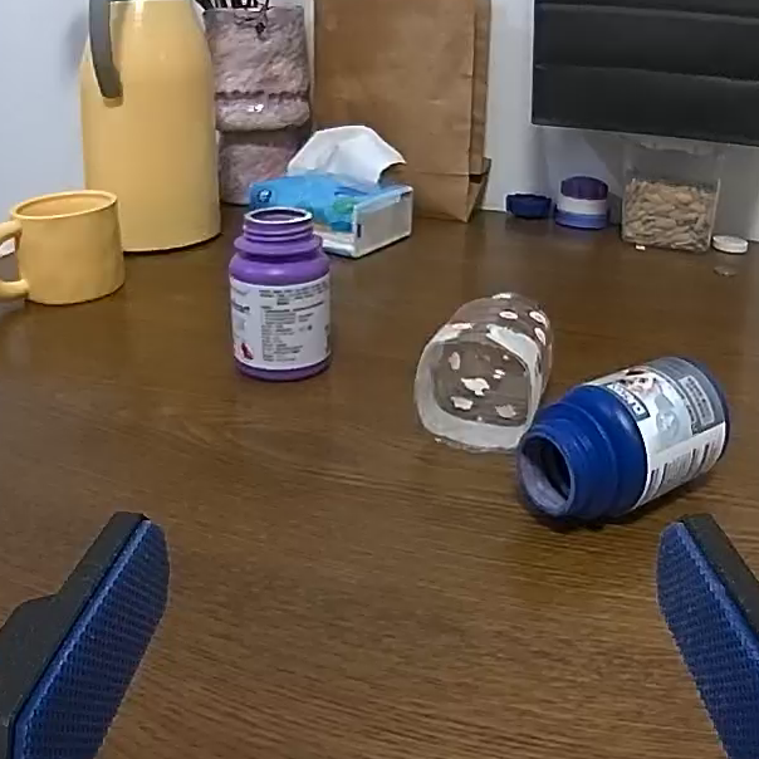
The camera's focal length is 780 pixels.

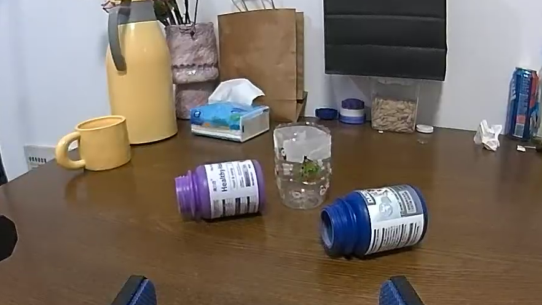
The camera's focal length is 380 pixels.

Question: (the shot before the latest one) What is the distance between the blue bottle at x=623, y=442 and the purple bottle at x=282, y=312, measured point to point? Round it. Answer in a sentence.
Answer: The direct distance between the blue bottle at x=623, y=442 and the purple bottle at x=282, y=312 works out to 9 inches.

